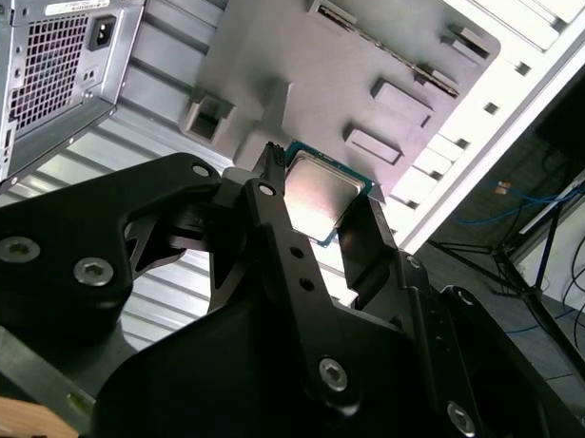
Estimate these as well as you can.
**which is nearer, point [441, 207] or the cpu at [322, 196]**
The cpu at [322, 196].

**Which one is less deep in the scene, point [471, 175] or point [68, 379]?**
Point [68, 379].

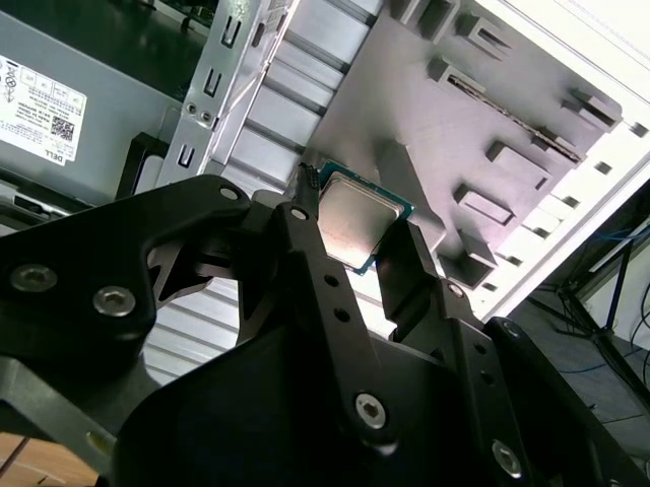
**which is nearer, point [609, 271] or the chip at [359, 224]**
The chip at [359, 224].

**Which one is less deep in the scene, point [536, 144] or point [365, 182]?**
Point [365, 182].

